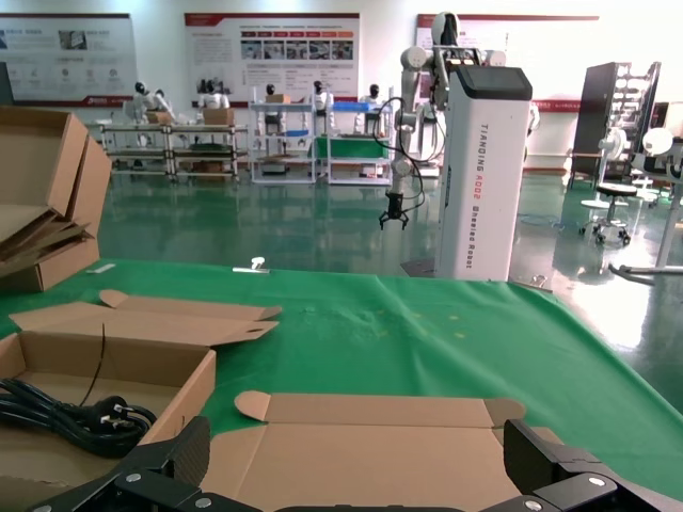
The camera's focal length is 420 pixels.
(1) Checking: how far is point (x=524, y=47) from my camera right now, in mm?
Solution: 5173 millimeters from the camera.
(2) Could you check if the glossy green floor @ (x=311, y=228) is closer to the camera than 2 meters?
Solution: No
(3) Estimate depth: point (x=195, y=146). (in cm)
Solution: Roughly 543.4 centimeters from the viewpoint.
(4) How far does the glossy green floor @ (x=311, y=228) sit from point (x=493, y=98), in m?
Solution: They're about 2.430 meters apart.
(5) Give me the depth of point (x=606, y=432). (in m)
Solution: Its depth is about 0.430 meters.
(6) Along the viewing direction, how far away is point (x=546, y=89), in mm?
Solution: Roughly 5265 millimeters from the viewpoint.
